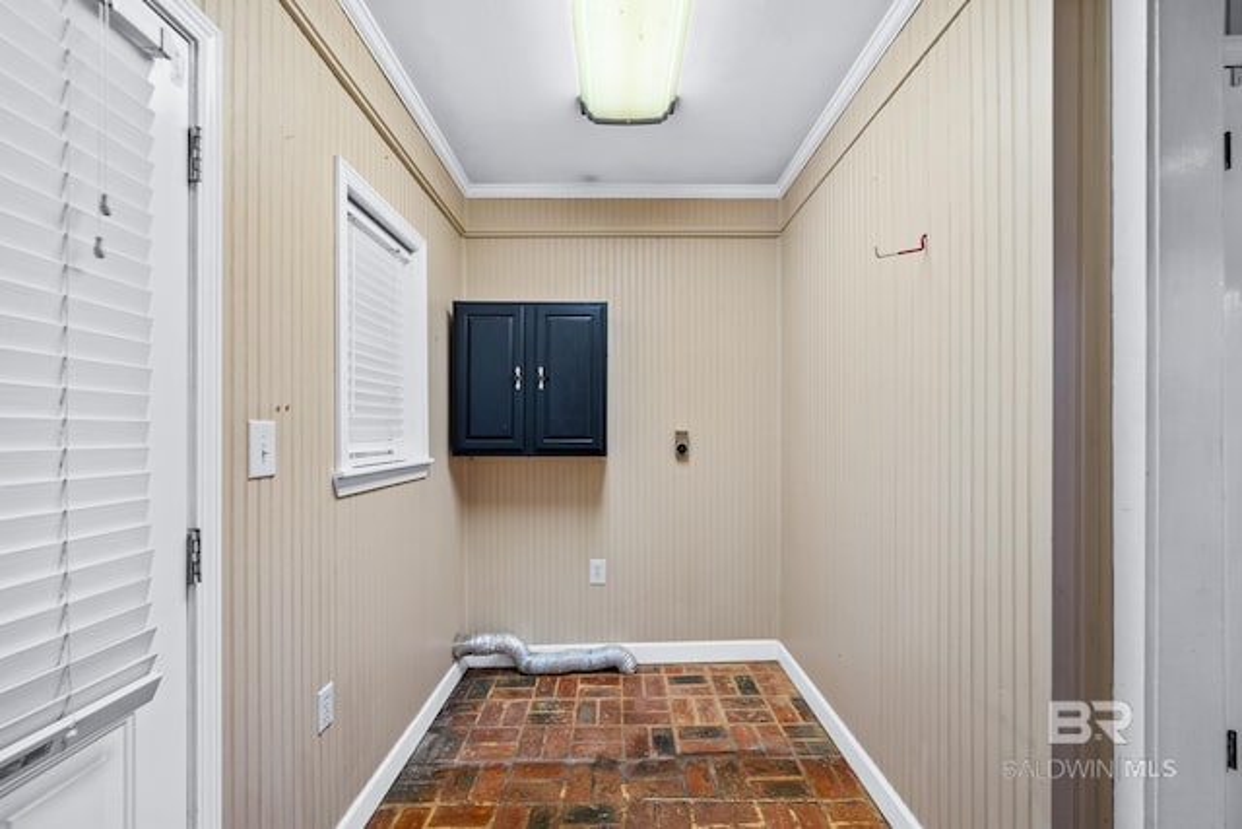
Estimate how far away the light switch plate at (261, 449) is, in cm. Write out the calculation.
Edges: (261, 419), (261, 479)
Real size ~ 14.0 cm
Apparent size = 479 - 419 = 60 px
Focal length ~ 540 px
Depth = focal length * real size / apparent size = 540 * 14.0 / 60 = 126.0 cm
